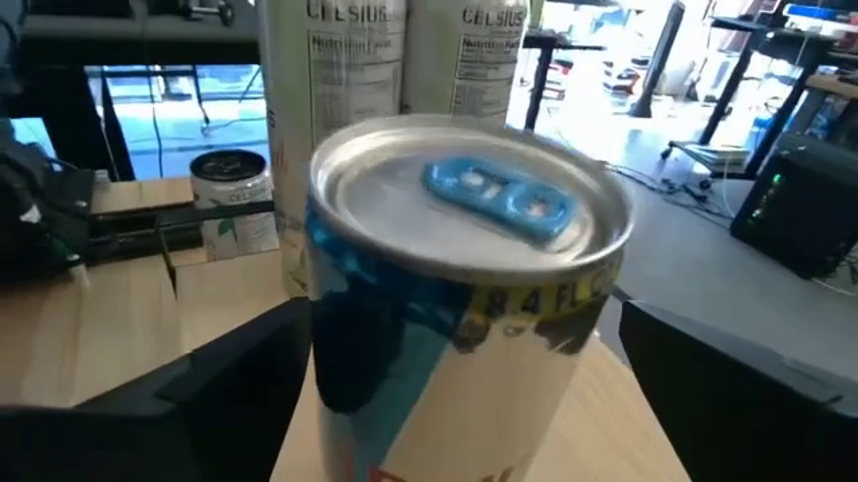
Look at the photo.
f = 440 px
Prompt: What is the two-direction offset between the gripper axis and the canned beverage at pixel x=469, y=220?
Response: Adjust 0.5 centimetres to the left and 3.5 centimetres up.

Prompt: In which lateral direction, left or right, does the can at pixel x=231, y=180 sit relative to the gripper?
Response: left

Prompt: The can at pixel x=231, y=180: still ahead of the fingertips after they advance 9 centimetres in the direction they face?
Response: Yes.

